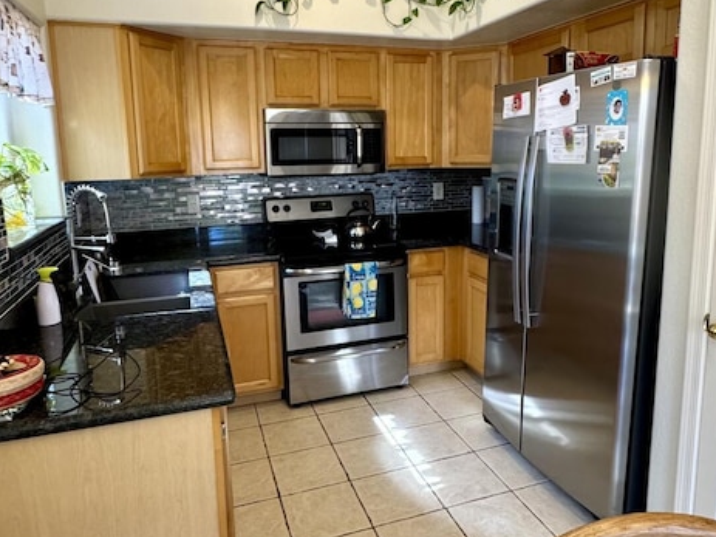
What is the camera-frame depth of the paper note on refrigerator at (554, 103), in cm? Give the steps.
Opposite edges: (559, 78), (559, 129)
True span parallel to the image plane ≈ 19.8 cm
Apparent span = 129 − 78 = 51 px
Focal length ≈ 530 px
Distance from the camera = focal length × true span ÷ apparent span = 530 × 19.8 ÷ 51 = 205.8 cm
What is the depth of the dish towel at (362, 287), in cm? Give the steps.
Opposite edges: (361, 262), (359, 320)
True span parallel to the image plane ≈ 33.6 cm
Apparent span = √((361 − 359)² + (320 − 262)²) = 58 px
Distance from the camera = focal length × true span ÷ apparent span = 530 × 33.6 ÷ 58 = 307.0 cm
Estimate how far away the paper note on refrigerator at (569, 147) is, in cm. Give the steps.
Opposite edges: (545, 144), (588, 144)
True span parallel to the image plane ≈ 16.4 cm
Apparent span = 588 − 545 = 43 px
Distance from the camera = focal length × true span ÷ apparent span = 530 × 16.4 ÷ 43 = 202.1 cm
